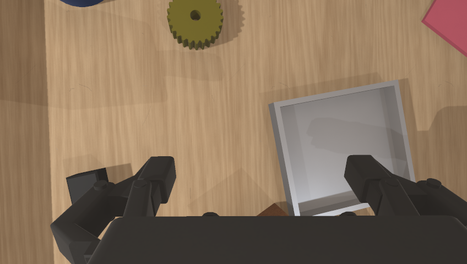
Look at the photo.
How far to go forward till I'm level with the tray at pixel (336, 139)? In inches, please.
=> Around 4.3 in.
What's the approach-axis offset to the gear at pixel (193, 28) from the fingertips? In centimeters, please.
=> Around 11.5 cm.
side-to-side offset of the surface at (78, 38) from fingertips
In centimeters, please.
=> Left: 13.5 cm.
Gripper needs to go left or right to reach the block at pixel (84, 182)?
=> Left.
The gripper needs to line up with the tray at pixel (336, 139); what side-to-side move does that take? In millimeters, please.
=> Right: 77 mm.
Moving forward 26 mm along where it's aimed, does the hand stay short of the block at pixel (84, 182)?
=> Yep.
